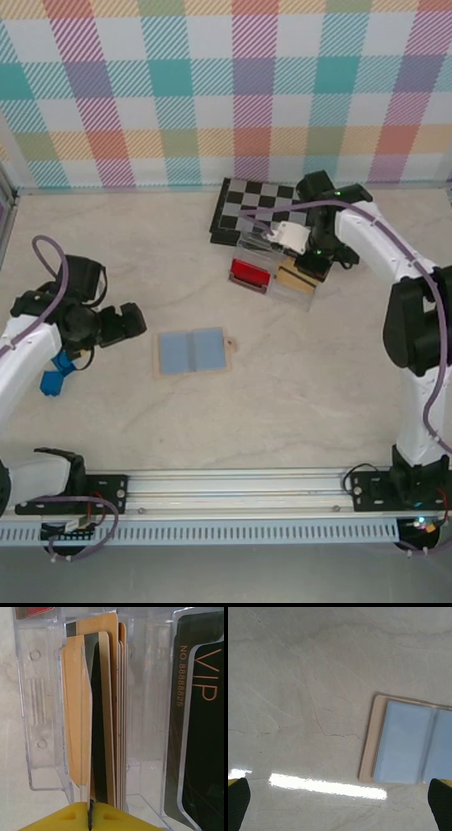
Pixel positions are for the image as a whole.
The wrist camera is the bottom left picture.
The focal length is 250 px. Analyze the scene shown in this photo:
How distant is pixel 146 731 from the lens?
18.7 cm

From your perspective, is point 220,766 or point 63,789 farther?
point 63,789

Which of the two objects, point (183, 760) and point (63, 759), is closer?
point (183, 760)

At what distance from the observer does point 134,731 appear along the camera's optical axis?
0.185m

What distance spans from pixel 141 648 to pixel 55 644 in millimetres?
57

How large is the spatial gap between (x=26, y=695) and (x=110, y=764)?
0.291 feet

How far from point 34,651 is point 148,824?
128 millimetres

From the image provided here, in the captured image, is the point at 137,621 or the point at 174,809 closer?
the point at 174,809

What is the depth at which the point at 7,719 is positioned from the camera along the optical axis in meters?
0.168

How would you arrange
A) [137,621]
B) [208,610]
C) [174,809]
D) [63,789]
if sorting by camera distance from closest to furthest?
[208,610], [174,809], [137,621], [63,789]

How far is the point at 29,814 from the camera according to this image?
191mm

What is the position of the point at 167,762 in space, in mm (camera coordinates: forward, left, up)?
(116, -25, -19)

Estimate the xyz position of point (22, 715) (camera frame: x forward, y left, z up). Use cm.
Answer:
(17.0, 6.2, 0.2)

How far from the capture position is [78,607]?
159mm

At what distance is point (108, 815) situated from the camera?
80 millimetres

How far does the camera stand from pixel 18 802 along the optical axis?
0.612ft

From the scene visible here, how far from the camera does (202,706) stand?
0.330 ft

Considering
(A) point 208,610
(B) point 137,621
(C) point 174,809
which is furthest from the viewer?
(B) point 137,621

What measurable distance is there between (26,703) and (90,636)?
84 mm

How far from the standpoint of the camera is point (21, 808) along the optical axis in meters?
0.188

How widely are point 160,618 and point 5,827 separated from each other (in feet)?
0.628

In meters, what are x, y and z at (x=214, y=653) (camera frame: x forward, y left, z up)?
(0.094, -0.036, 0.023)
